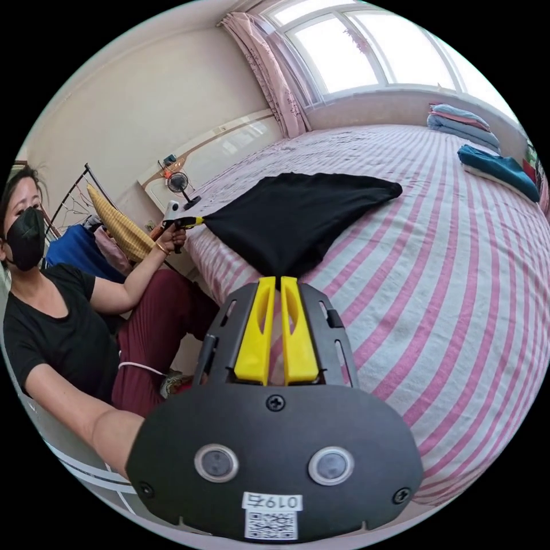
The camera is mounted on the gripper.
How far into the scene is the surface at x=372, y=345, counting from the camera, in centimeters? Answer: I'd estimate 16.5 cm.
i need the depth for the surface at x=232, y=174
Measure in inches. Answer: 66.5 in.
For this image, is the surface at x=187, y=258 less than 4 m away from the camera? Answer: yep
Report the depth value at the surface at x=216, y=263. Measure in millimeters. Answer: It's 440 mm away.
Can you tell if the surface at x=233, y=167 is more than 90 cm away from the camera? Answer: yep
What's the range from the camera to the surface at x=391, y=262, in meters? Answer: Somewhere near 0.227 m.
